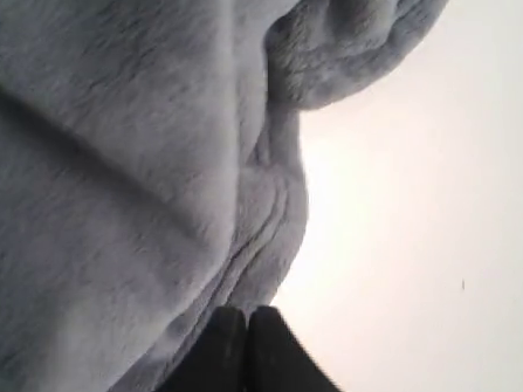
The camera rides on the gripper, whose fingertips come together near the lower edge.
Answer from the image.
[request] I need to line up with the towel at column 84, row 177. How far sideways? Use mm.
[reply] Left 49mm
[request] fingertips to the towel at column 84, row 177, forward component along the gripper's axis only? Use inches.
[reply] About 3in
